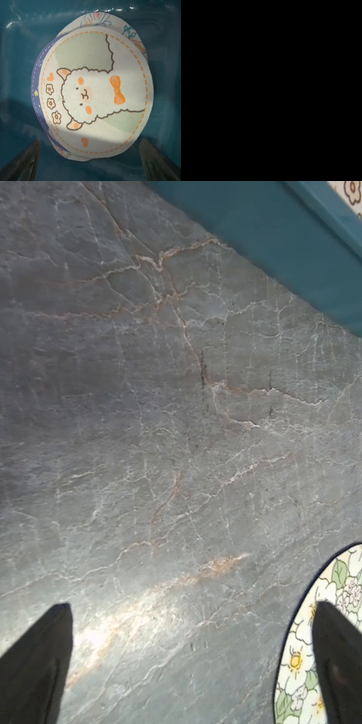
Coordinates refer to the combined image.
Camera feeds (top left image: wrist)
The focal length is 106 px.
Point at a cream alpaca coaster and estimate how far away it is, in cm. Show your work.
Location: (95, 92)
Edges: (41, 108), (151, 75)
Apparent size = √((151 − 41)² + (108 − 75)²) = 115 px
Actual size ≈ 17.0 cm
Distance = focal length × actual size ÷ apparent size = 106 × 17.0 ÷ 115 = 15.7 cm
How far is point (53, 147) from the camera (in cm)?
18.8
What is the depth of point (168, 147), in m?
0.129
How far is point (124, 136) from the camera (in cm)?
13.2
